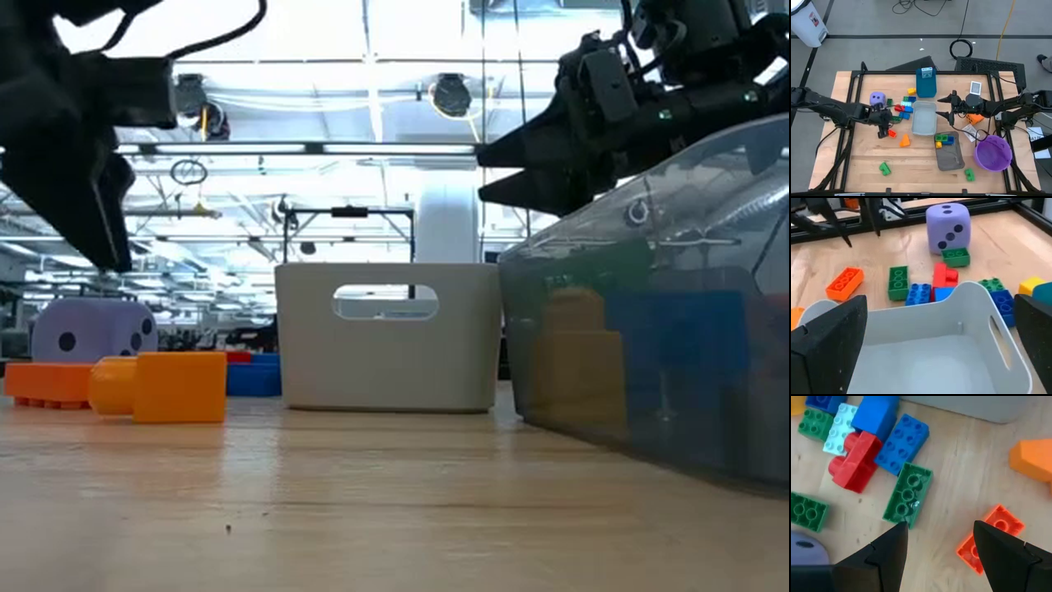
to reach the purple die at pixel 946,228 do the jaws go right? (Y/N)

Y

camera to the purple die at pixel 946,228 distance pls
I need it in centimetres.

~44.0 centimeters

